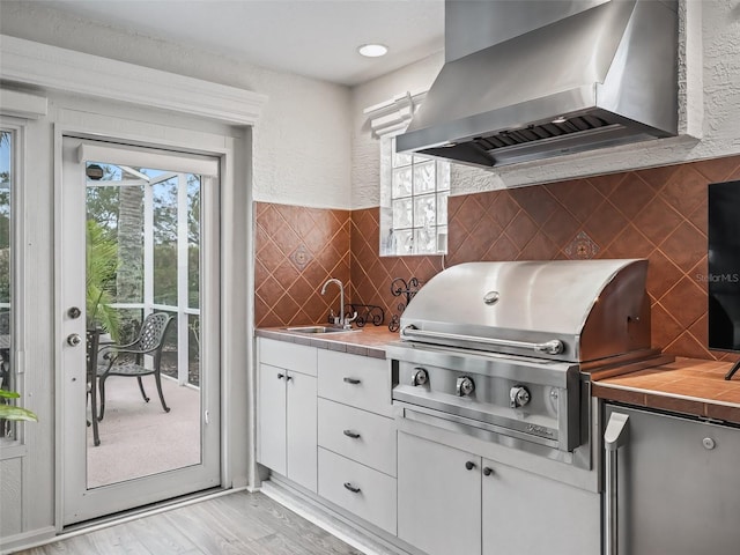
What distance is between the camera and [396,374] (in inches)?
90.6

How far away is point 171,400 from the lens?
3043 mm

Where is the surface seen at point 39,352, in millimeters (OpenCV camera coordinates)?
(-1515, 342, 2576)

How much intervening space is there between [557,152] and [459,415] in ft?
3.85

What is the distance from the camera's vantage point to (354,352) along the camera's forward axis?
2.51m

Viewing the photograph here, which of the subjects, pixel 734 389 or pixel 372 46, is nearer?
pixel 734 389

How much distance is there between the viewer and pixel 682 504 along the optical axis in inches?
58.2

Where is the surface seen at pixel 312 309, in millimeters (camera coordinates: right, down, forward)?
(-351, 195, 3443)

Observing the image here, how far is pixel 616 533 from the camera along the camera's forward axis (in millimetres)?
1605

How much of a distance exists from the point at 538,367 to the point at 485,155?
117 centimetres

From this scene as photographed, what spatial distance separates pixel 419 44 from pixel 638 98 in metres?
1.44

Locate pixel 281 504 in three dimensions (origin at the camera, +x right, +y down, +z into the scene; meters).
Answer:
(-0.47, 1.20, 2.97)

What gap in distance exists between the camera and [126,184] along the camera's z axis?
2885 millimetres

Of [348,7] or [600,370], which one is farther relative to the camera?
[348,7]

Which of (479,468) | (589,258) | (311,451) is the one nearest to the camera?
(479,468)

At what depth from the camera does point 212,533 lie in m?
2.63

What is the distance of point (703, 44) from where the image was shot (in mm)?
2014

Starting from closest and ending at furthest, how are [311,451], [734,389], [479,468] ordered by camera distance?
[734,389] < [479,468] < [311,451]

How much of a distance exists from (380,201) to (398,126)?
0.45m

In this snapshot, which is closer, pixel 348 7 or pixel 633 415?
pixel 633 415

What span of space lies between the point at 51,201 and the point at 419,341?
5.97 feet

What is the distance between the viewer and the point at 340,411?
2.63 meters

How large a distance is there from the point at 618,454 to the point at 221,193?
2.43 metres
